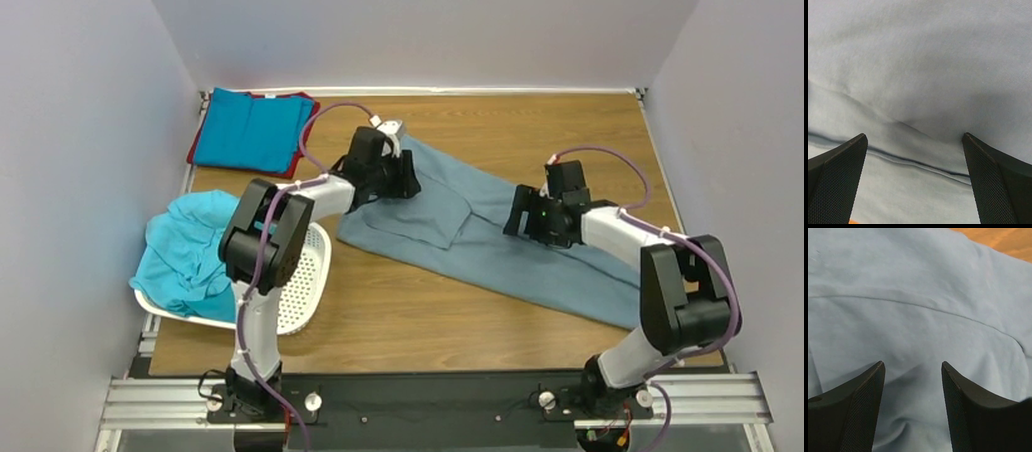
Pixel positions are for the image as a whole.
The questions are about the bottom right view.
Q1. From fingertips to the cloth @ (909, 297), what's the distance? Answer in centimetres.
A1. Approx. 5.9 cm.

